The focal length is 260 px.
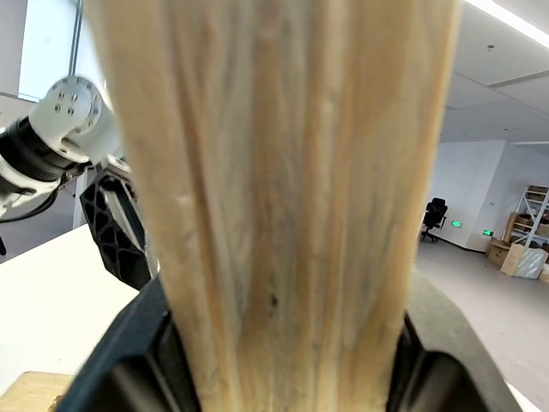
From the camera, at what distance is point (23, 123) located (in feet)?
0.766

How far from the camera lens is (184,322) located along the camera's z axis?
59mm

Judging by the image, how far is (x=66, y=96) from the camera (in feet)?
0.743

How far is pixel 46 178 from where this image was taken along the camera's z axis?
0.252 m

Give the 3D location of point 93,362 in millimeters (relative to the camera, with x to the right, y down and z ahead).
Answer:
(-38, 28, 52)

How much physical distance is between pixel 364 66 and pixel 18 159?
321mm

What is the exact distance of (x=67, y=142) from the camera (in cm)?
23.4

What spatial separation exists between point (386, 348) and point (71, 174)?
1.063 feet

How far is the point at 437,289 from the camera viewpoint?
2.60 inches

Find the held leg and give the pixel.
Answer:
(274, 172)

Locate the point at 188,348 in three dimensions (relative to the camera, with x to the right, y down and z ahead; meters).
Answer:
(-0.023, 0.030, 0.061)

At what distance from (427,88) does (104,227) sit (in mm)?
157

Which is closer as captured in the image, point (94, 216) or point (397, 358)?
point (397, 358)

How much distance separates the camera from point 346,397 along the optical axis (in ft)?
0.210

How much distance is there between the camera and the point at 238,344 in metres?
0.062

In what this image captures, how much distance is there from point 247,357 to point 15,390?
10.90 inches

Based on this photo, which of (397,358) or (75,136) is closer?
(397,358)

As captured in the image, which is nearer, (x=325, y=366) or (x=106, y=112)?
(x=325, y=366)
